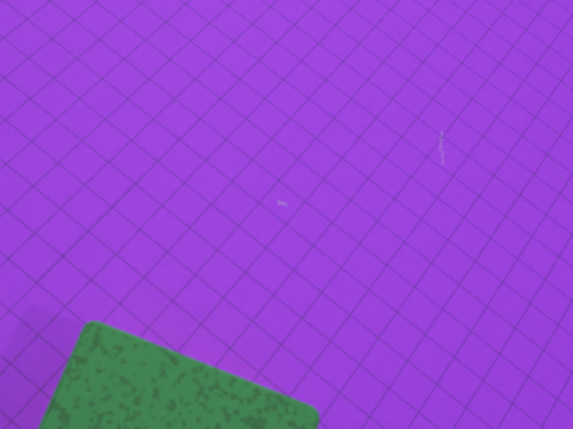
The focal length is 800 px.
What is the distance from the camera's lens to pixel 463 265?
9.16 inches

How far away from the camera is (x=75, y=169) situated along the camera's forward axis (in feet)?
0.699

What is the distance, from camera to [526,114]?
262 millimetres

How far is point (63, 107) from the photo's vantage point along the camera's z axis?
0.721 ft

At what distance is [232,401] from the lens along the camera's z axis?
172 mm

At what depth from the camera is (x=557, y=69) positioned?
27.4 centimetres

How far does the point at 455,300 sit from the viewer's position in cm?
22.7

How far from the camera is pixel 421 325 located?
0.221m

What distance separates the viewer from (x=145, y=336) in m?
0.199
